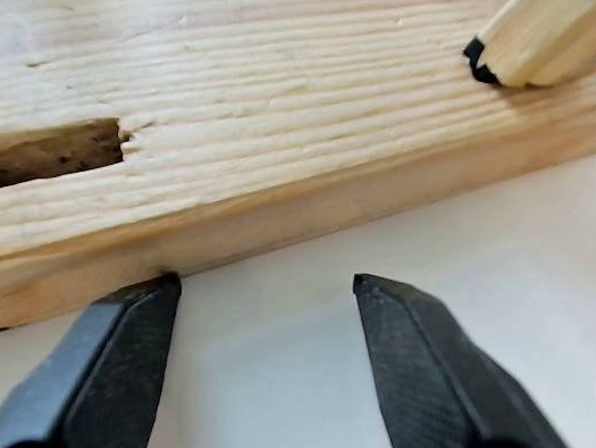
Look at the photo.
The straight-line distance between the surface at (85, 268) and the surface at (304, 356) is 59 mm.
The surface at (190, 195) and the surface at (50, 167) are 40 mm apart.
The camera sees the surface at (304, 356) at a depth of 92 mm.
The picture puts the surface at (50, 167) at a depth of 87 mm.
